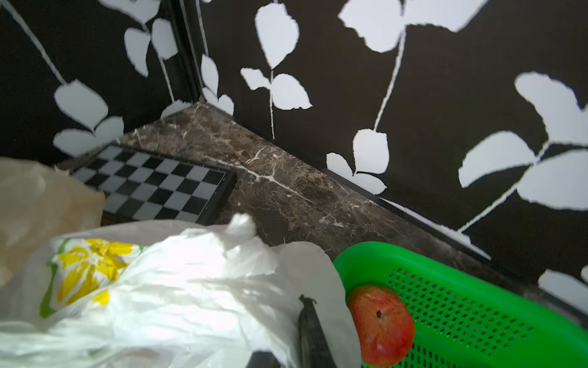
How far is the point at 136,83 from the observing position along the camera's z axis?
521mm

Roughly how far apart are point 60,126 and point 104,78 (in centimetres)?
13.2

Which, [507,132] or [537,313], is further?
[507,132]

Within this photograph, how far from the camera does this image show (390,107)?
0.35 metres

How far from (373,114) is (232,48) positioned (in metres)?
0.35

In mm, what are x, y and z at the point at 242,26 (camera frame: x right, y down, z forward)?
(-106, -299, 436)

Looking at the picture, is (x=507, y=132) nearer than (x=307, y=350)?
No

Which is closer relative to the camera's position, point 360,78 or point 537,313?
point 537,313

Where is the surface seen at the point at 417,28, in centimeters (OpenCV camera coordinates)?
(15.7, -18.4, 27.8)

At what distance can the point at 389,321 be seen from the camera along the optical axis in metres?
0.22

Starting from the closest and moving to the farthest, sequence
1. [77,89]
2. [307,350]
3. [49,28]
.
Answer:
[307,350] → [49,28] → [77,89]

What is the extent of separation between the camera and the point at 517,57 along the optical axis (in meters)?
0.24

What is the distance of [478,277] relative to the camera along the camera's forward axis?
325mm

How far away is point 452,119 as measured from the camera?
12.00 inches

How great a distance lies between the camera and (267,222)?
364 mm

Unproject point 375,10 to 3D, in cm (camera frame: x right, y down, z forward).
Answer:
(11.0, -21.9, 29.4)

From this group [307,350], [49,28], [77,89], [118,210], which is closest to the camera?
[307,350]

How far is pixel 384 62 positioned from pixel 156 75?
555 mm

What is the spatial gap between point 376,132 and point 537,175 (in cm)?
21.0

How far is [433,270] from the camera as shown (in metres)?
0.23

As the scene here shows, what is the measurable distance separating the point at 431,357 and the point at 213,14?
0.67m

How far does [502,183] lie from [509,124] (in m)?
0.08

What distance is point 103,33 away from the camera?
0.44 metres
